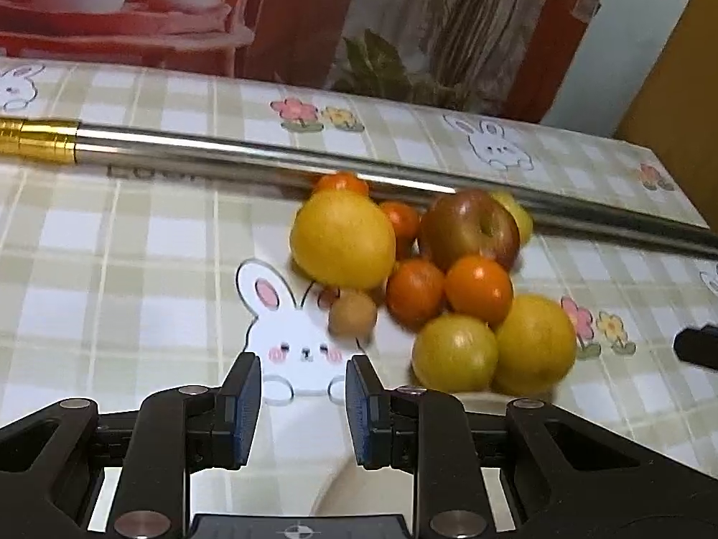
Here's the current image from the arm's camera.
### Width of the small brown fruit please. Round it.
Roughly 3 centimetres

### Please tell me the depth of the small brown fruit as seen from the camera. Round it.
Roughly 29 centimetres

